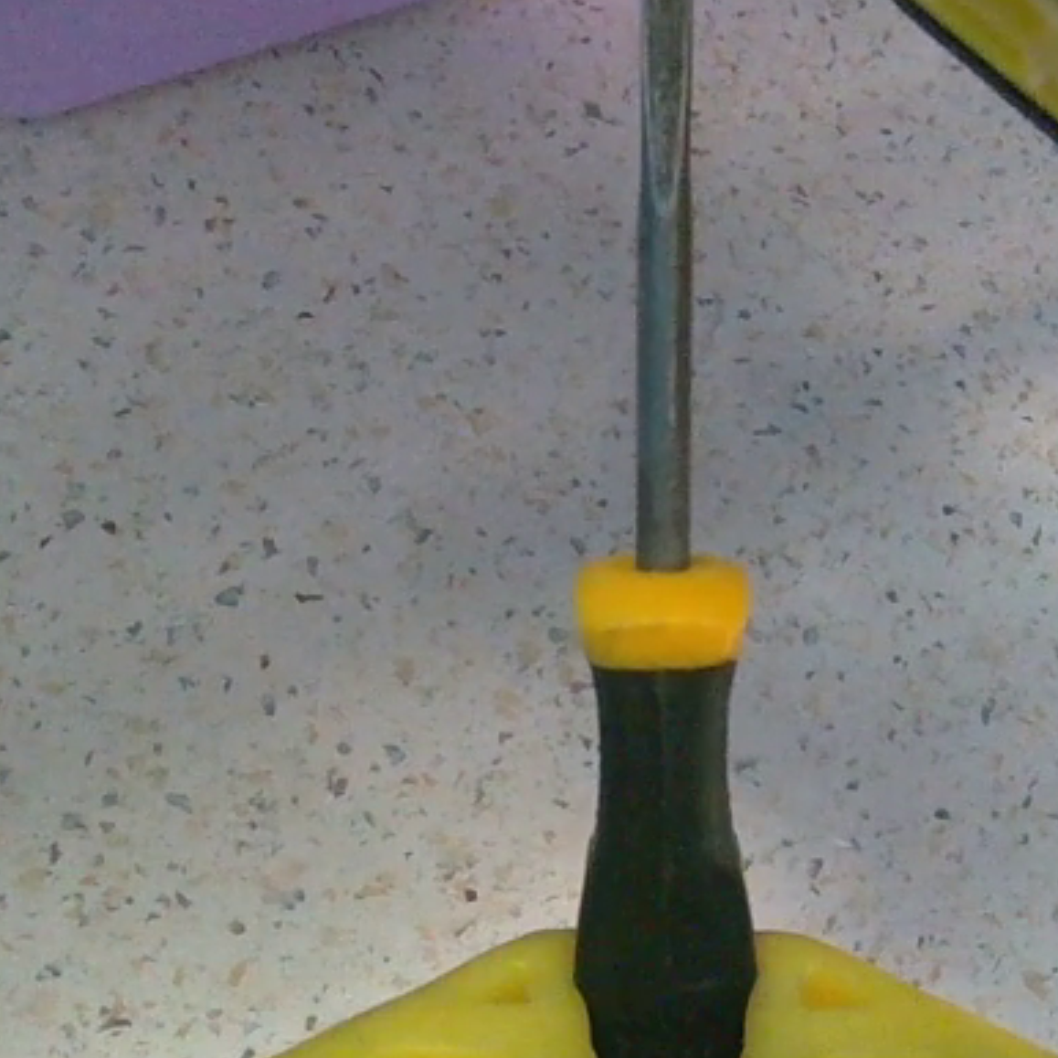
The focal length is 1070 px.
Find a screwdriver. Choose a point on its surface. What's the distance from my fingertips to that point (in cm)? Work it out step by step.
Where the fingertips would meet: pixel (669, 1001), depth ≈ 9.3 cm
Screwdriver: pixel (664, 927), depth ≈ 7.9 cm
Ahead = object depth - fingertip depth = 7.9 - 9.3 = -1.4 cm
Right of the fingertips ≈ -0.1 cm
Down from the fingertips ≈ -1.1 cm
Distance = √(ahead² + right² + down²) = √((-1.4)² + (-0.1)² + (-1.1)²) = 1.8 cm
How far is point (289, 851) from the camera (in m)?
0.166
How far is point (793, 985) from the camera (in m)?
0.080
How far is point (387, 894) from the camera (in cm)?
16.8
